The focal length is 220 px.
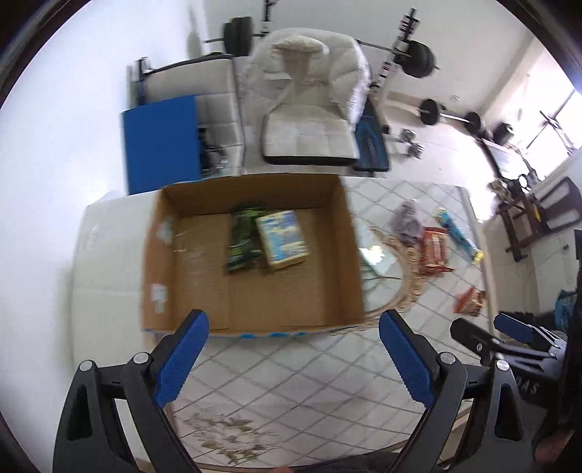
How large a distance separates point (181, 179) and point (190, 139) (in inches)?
5.97

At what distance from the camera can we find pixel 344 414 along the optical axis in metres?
0.335

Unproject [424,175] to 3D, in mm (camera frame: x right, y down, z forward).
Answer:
(1017, -553, 1435)

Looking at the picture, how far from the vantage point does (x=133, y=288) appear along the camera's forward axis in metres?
0.387

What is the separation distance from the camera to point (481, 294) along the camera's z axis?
37.9cm

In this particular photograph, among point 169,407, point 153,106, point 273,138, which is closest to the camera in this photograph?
point 169,407

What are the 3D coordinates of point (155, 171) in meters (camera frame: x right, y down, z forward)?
(-0.505, -0.281, 0.676)

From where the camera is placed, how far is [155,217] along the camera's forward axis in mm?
331

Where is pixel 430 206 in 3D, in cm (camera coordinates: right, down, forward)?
(35.8, -10.6, 49.3)

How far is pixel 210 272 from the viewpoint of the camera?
0.402 metres

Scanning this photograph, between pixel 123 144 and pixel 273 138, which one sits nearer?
pixel 123 144

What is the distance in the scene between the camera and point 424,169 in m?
1.456

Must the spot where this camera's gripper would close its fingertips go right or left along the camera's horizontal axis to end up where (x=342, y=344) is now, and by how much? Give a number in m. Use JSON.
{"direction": "right", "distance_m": 0.094}

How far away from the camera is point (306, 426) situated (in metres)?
0.325

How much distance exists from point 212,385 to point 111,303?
29.4 centimetres

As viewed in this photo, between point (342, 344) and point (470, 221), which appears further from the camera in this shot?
point (470, 221)

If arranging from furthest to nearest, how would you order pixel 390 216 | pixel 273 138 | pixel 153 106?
pixel 273 138, pixel 153 106, pixel 390 216

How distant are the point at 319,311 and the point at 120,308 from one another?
0.426m

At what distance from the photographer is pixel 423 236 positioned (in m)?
0.437

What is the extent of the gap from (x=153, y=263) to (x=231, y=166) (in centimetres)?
63.4

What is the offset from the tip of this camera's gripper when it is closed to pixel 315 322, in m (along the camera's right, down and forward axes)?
(0.042, 0.099, 0.252)

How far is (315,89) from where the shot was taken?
2.973 ft

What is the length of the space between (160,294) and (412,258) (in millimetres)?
513

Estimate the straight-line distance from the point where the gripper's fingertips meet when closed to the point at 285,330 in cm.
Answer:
26.7

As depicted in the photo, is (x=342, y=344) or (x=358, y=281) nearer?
(x=358, y=281)

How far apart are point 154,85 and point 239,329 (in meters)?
0.891

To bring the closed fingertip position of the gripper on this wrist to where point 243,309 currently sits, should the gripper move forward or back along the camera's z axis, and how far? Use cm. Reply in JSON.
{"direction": "forward", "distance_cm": 25.4}
